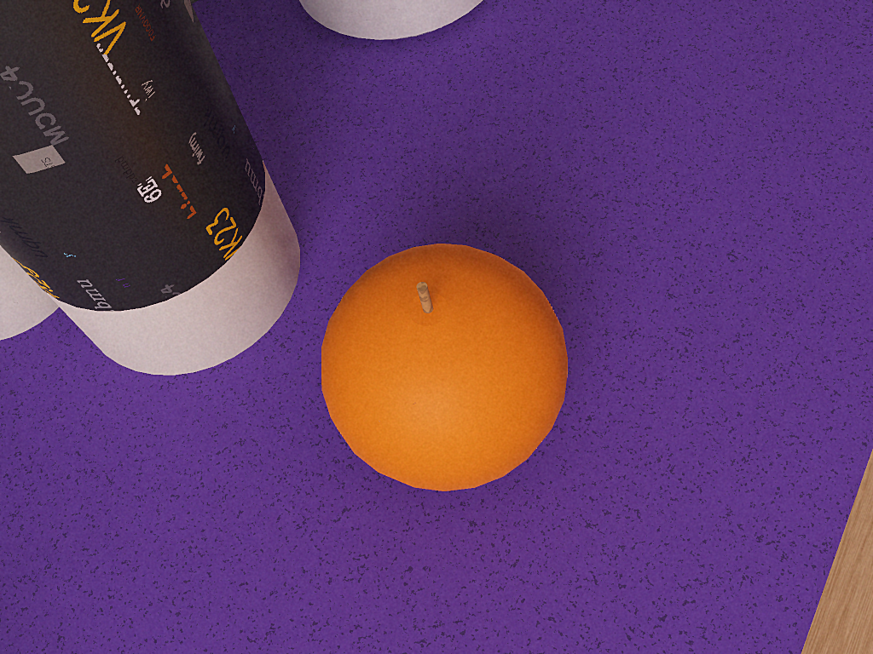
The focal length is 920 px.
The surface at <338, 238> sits 0.307 m from the camera.
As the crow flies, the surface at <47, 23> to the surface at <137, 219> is 0.058 m.
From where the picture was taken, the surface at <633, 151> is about 0.308 m away.
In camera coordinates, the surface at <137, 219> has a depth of 0.226 m.
